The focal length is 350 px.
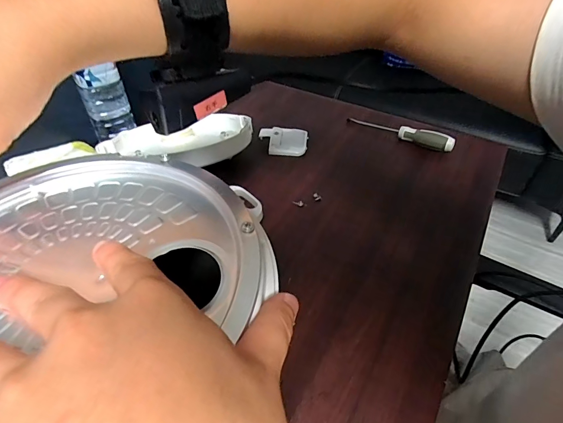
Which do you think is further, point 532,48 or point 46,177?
point 46,177

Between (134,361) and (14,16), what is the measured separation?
0.151m

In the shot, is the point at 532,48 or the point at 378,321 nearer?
the point at 532,48

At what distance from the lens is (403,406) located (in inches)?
11.82

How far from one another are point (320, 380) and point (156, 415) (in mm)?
267

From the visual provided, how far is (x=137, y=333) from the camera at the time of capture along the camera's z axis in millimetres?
99

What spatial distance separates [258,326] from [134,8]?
15.6 cm

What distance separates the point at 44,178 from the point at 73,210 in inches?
1.52

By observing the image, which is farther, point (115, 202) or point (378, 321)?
point (378, 321)

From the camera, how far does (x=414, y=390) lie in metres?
0.310

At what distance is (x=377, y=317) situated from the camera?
364mm

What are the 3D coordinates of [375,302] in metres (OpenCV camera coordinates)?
(0.103, 0.099, 0.377)

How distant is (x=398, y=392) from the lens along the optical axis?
309mm

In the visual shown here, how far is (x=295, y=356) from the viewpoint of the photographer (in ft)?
1.081

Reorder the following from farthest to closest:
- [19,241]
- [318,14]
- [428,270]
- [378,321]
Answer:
1. [428,270]
2. [378,321]
3. [318,14]
4. [19,241]

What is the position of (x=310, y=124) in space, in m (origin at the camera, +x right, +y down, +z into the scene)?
(0.051, -0.154, 0.609)

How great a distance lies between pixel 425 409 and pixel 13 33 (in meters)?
0.376

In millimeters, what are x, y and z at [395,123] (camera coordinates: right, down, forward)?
(197, -152, 600)

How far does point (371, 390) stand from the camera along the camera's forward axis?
1.018 feet

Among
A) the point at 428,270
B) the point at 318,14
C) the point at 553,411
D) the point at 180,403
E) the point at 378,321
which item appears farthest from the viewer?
the point at 428,270

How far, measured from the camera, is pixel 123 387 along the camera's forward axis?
8.4 centimetres

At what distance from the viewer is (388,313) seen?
14.46 inches

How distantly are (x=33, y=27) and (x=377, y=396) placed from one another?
34.7 centimetres
